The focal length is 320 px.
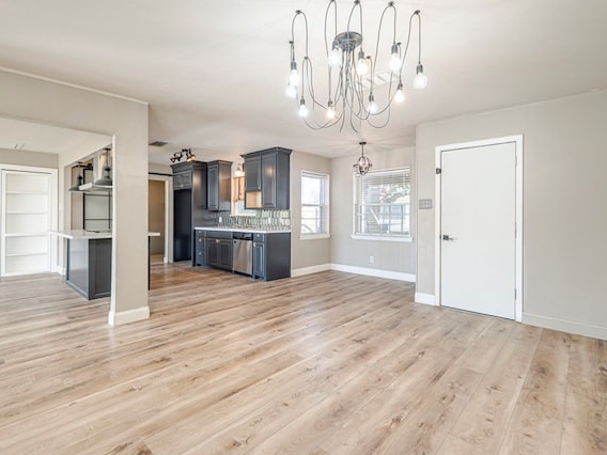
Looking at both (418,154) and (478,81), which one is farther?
(418,154)

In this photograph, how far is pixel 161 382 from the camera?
7.66 ft

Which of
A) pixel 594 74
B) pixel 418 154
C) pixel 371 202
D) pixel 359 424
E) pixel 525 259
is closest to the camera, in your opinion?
pixel 359 424

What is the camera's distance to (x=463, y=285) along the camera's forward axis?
13.9 ft

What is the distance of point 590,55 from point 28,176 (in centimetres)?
885

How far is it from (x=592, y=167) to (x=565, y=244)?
0.83 m

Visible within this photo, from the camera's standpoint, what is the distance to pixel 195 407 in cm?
205

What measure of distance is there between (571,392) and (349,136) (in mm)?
4140

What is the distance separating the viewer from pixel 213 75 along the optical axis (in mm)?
3011

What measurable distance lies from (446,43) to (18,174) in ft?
25.6

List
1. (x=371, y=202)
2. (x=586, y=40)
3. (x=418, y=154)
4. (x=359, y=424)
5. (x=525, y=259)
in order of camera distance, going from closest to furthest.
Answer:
(x=359, y=424) < (x=586, y=40) < (x=525, y=259) < (x=418, y=154) < (x=371, y=202)

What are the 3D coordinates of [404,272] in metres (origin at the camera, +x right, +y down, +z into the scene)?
(1.89, 0.85, 6.09)

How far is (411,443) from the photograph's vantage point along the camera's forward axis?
5.78ft

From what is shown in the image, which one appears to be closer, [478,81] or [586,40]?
[586,40]

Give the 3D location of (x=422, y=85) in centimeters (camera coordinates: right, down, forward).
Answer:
(76, -90, 208)

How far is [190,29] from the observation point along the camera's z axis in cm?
228

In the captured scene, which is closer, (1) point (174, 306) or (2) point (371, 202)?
(1) point (174, 306)

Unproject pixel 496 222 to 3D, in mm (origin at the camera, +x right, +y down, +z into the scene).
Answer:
(2345, -59, 3976)

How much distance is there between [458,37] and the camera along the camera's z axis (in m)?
2.38

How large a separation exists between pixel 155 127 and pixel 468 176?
4404 millimetres

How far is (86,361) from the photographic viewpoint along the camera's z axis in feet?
8.68

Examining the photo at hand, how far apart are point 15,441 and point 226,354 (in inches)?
55.9

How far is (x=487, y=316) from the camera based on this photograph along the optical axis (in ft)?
13.1
